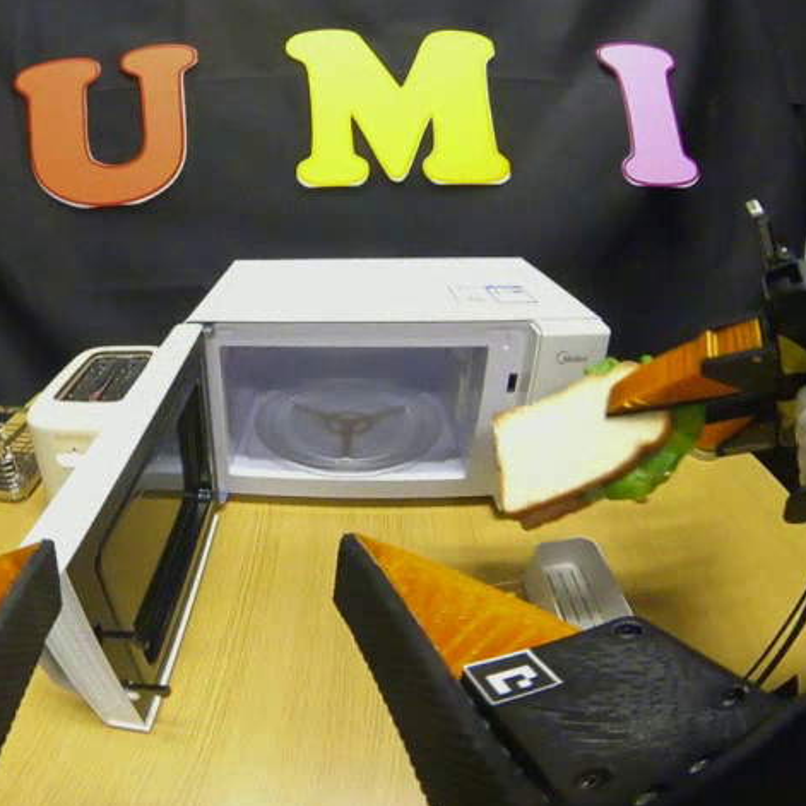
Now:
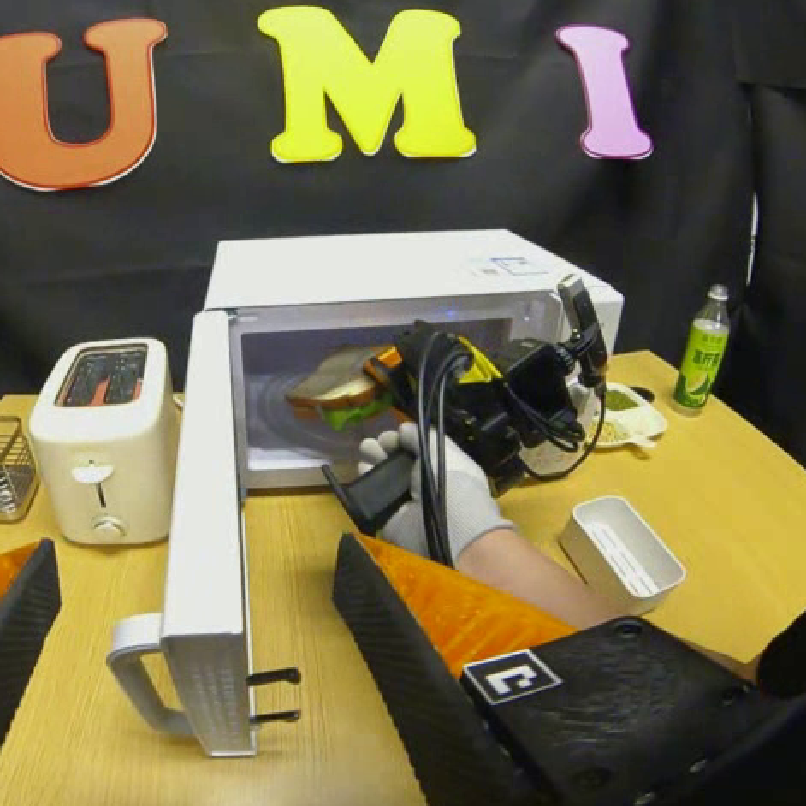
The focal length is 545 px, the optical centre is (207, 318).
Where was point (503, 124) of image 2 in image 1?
[540, 149]
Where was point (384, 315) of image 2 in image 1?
[361, 336]
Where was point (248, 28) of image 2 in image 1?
[278, 52]
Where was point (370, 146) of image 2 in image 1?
[398, 171]
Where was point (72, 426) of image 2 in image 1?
[58, 419]
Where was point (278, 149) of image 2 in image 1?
[304, 174]
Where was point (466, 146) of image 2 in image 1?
[499, 172]
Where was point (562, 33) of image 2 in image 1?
[603, 52]
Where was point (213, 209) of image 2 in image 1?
[242, 231]
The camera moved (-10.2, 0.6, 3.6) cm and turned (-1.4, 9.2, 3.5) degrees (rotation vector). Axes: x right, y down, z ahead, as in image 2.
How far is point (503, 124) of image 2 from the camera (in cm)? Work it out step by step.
Match in image 1: (540, 149)
Lens distortion: too large to triangulate
Depth ~ 76.4 cm
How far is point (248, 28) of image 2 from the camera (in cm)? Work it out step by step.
Match in image 1: (278, 52)
Lens distortion: too large to triangulate
Depth ~ 72.0 cm
